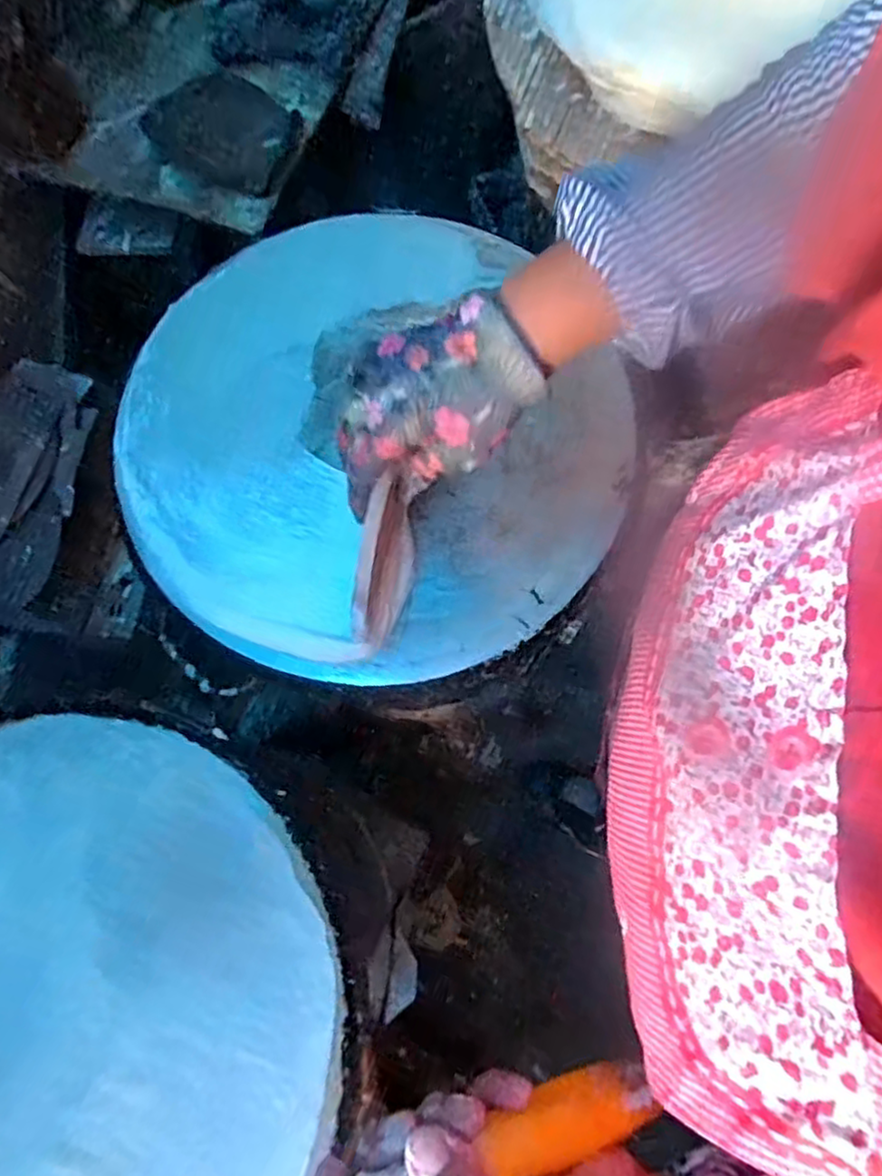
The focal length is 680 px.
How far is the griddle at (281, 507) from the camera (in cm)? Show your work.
Edge pixels: (114, 451), (636, 451)
Real size ≈ 37.3 cm
Size in the image = 636 − 114 = 522 px
Distance = focal length × real size / size in the image = 680 × 37.3 / 522 = 48.6 cm
